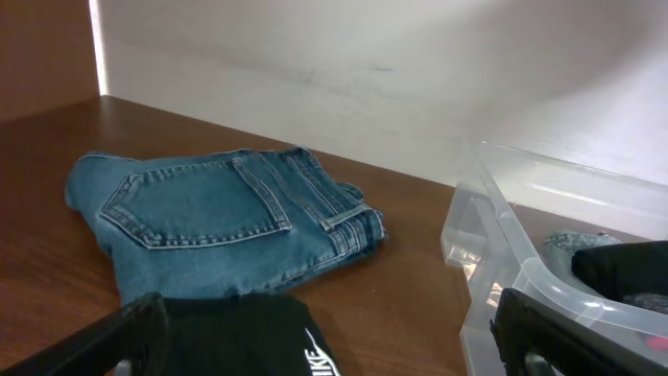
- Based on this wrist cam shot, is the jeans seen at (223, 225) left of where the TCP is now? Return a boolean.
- True
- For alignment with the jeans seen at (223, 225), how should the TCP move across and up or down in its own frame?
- Left 0.102 metres, down 0.095 metres
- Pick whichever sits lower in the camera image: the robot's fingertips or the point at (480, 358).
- The point at (480, 358)
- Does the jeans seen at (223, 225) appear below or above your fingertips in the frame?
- Above
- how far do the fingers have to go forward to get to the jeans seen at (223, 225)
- 0.194 metres
